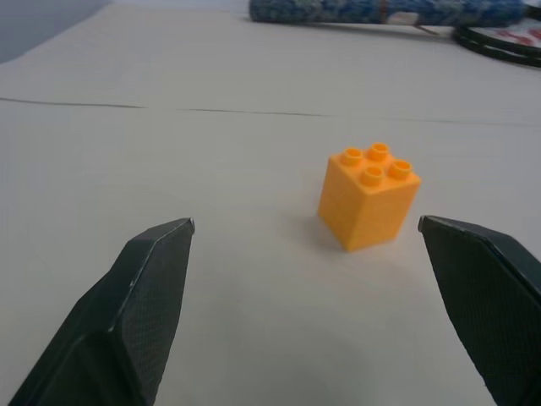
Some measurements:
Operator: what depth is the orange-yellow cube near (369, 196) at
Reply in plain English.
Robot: Around 13.6 cm.
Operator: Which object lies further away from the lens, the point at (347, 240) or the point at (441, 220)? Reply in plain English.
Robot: The more distant is the point at (347, 240).
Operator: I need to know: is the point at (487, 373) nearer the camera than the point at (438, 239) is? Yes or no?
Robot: Yes
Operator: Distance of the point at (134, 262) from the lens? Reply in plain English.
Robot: The depth is 6.6 cm.
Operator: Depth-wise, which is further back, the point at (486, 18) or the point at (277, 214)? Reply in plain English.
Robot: The point at (486, 18) is the more distant one.
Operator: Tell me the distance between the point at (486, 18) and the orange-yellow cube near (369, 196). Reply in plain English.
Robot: ~48.3 cm
